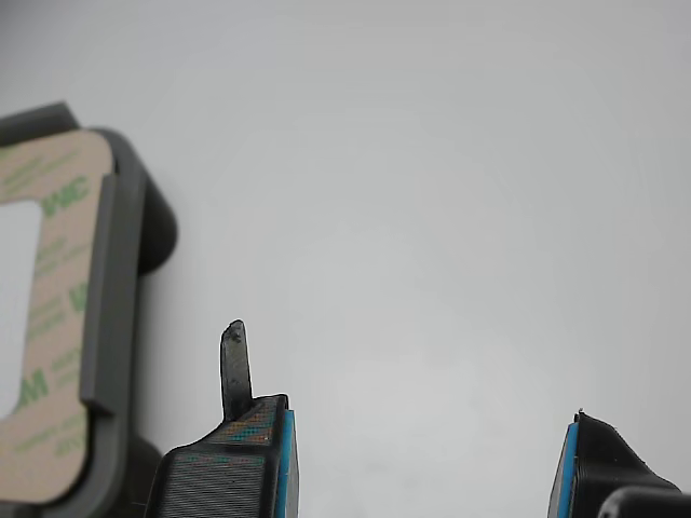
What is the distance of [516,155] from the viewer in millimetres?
330

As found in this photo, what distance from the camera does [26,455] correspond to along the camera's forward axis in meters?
0.235

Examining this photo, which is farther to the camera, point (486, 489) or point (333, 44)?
point (333, 44)

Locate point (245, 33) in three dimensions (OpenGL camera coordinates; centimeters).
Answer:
(-6.1, 13.2, -38.4)

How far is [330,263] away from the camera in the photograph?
0.319m

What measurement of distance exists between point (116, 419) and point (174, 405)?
5.8cm

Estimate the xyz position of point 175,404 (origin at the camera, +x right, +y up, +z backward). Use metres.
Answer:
(-0.076, -0.054, -0.300)

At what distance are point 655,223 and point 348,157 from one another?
0.144 m

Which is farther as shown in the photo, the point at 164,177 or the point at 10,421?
the point at 164,177

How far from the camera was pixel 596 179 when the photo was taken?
0.318 meters

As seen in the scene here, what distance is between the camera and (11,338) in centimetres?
26.0

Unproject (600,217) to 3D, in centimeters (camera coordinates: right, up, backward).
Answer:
(10.6, 2.5, -31.0)

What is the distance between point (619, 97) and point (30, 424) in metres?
0.301

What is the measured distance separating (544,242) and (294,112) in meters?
0.136

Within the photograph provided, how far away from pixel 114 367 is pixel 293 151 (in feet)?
0.472

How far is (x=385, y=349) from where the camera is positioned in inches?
11.76

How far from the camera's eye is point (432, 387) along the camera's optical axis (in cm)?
28.9

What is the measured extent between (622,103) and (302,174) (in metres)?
0.160

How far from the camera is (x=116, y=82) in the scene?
38.2cm

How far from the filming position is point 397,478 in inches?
10.82

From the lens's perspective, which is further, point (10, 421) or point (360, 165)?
point (360, 165)
